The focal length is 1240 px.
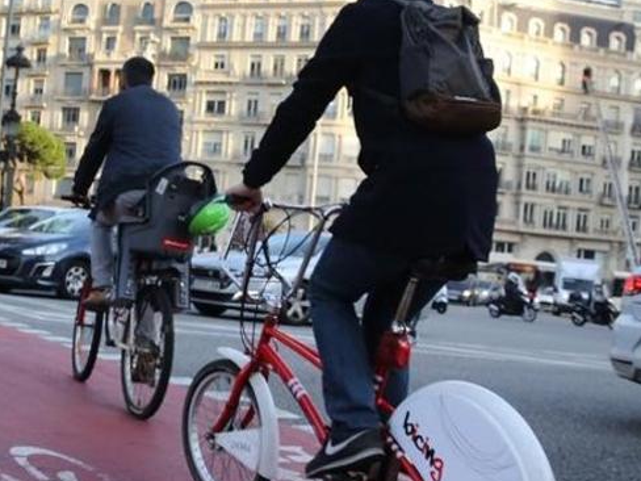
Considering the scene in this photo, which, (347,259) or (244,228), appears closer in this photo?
(347,259)

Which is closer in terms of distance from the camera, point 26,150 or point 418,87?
point 418,87

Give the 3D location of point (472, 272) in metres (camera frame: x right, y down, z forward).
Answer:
(0.44, 0.09, 3.75)

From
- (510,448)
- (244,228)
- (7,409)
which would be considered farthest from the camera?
(7,409)

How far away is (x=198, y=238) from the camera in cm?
647

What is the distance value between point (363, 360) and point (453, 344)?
45.1 feet

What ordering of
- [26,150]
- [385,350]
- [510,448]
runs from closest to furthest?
[510,448] < [385,350] < [26,150]

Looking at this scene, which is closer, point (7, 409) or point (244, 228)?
point (244, 228)

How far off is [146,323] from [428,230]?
3.01 metres

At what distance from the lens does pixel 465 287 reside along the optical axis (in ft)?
227

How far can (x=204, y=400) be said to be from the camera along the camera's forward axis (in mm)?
4975

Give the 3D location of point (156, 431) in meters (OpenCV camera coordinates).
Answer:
(-0.82, 0.97, 6.24)

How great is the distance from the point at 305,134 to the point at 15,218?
1863 cm

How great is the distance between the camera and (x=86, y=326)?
25.6 feet

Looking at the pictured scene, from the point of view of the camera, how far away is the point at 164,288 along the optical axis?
638cm

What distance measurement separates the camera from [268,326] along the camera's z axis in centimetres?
460

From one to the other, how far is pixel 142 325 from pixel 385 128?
2975mm

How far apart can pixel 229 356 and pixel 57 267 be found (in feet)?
51.2

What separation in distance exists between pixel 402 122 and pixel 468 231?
380 millimetres

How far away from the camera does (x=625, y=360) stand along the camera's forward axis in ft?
28.6

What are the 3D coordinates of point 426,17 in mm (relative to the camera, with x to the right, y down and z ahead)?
(309, -661, 3748)

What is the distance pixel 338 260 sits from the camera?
12.9ft

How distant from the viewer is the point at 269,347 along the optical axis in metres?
4.59
